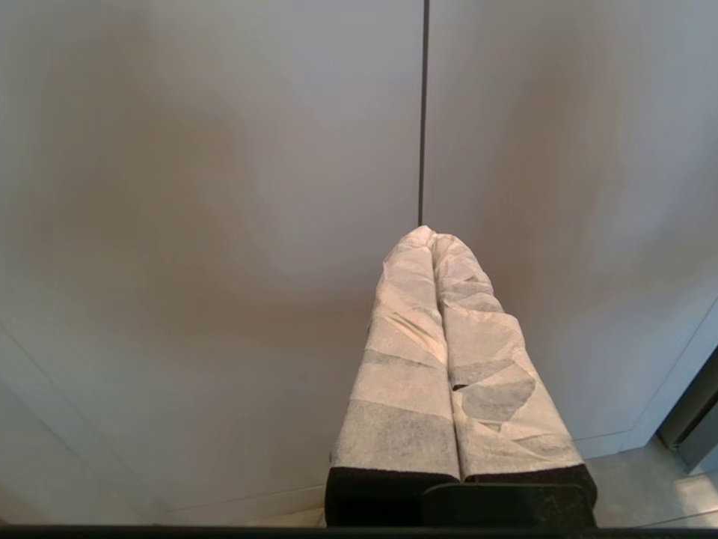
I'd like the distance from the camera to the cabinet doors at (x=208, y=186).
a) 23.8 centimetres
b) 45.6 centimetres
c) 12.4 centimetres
b
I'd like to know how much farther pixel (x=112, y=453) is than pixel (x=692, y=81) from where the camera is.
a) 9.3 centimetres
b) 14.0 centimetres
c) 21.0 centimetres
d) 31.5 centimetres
d
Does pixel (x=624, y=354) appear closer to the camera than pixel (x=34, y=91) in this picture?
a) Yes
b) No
b
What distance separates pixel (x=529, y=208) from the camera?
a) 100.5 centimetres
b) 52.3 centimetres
b
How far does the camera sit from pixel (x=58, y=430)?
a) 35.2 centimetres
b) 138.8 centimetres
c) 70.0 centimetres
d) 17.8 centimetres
c
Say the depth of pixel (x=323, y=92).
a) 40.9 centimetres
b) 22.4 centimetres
a
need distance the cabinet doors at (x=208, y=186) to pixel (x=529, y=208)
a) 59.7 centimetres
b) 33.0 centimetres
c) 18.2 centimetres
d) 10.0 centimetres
b
